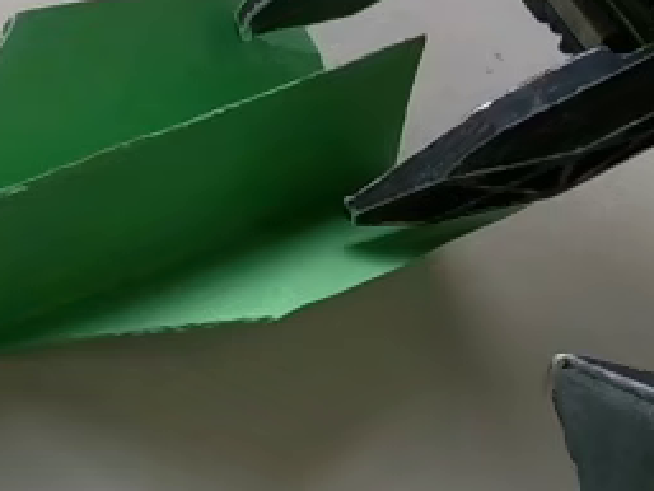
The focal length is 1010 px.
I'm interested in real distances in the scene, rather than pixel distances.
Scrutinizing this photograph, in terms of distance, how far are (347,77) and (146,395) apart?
69 millimetres

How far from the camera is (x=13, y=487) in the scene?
158 mm

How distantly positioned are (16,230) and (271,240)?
0.059 metres

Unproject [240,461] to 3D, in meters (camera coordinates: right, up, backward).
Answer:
(-0.015, -0.039, -0.178)

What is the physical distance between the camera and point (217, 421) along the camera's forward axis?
0.182m

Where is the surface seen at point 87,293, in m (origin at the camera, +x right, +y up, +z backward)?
(-0.045, -0.009, -0.186)

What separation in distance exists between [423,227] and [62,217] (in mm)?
76

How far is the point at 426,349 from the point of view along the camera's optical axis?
0.689ft

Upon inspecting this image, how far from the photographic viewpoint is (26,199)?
0.158m

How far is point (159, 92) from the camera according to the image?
0.681 ft

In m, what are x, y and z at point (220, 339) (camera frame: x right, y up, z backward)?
(-0.021, -0.018, -0.194)

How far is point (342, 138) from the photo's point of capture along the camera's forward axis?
203 mm

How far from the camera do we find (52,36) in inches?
7.46

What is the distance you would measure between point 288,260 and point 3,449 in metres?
0.067

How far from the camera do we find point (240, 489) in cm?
17.4

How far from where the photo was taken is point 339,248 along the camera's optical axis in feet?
0.665

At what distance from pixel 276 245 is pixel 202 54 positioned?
4.5 centimetres

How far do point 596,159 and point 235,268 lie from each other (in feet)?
0.232
